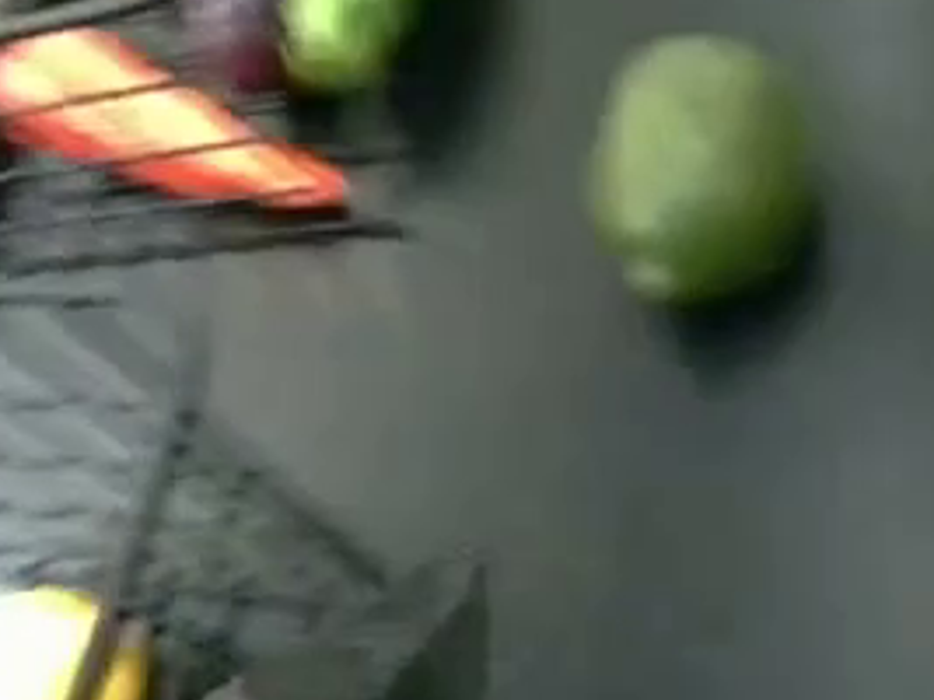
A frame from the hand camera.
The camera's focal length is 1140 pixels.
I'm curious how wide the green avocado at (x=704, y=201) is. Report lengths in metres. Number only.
0.055

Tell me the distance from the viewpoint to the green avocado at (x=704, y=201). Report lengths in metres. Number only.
0.267

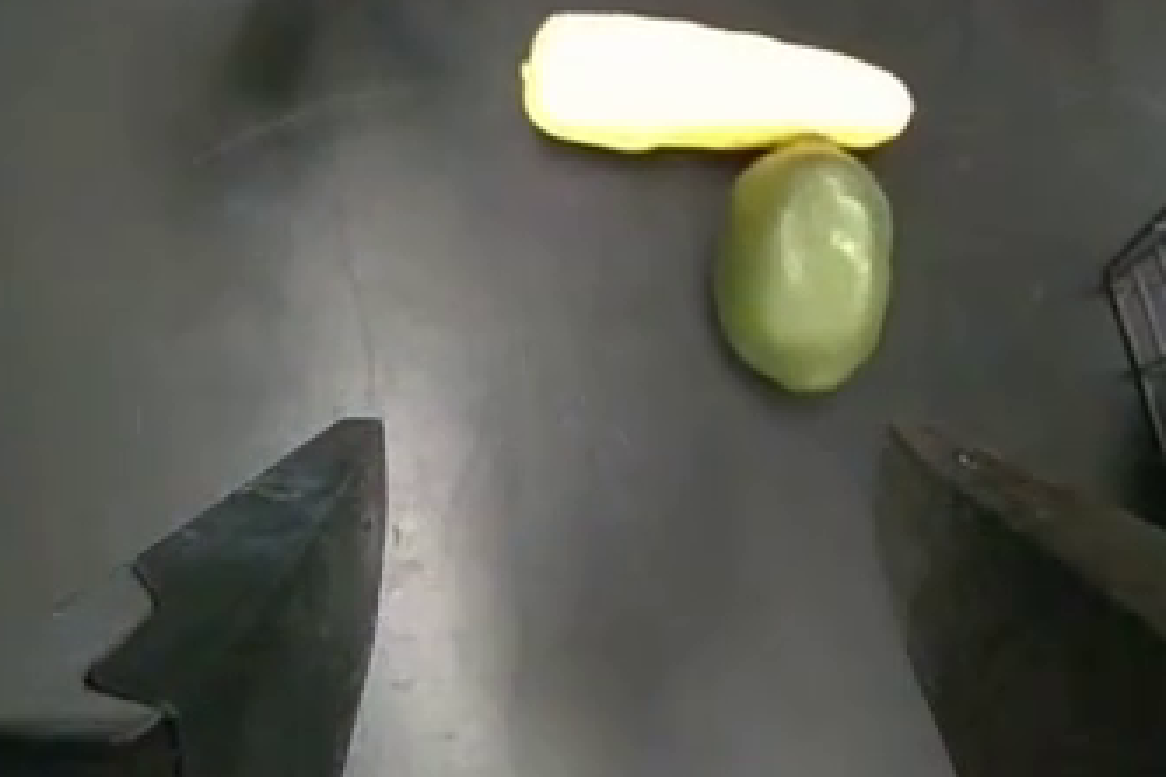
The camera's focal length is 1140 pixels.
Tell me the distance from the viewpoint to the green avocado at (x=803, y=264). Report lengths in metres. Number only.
0.325

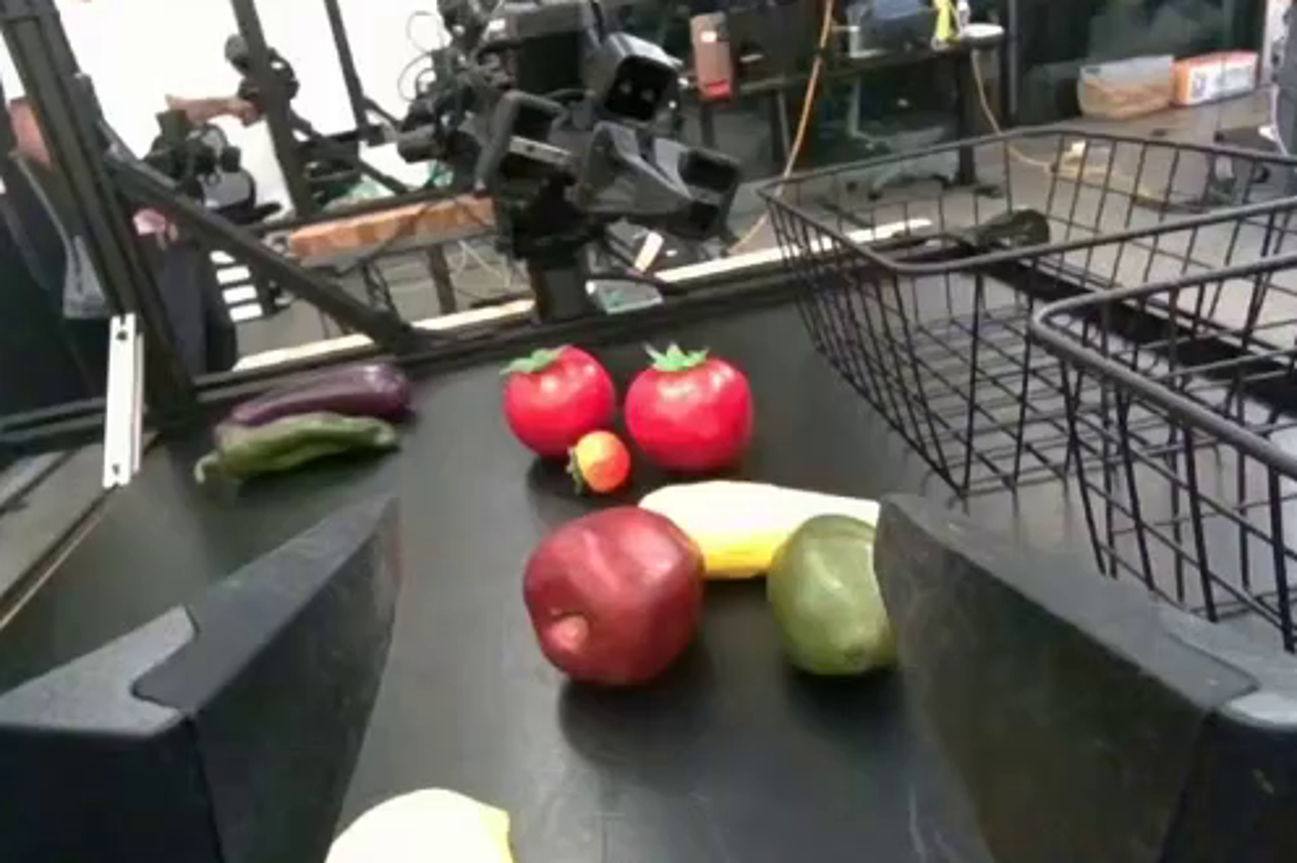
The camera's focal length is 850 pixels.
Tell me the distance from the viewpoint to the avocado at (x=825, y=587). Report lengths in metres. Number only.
0.302

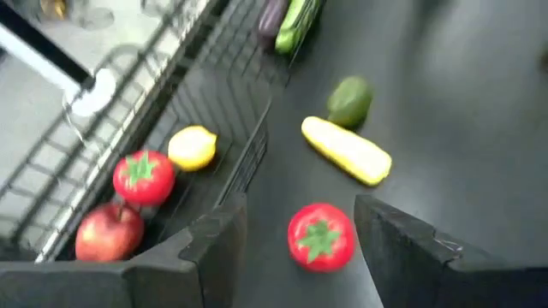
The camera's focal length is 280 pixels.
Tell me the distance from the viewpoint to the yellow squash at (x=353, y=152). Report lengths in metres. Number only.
0.322

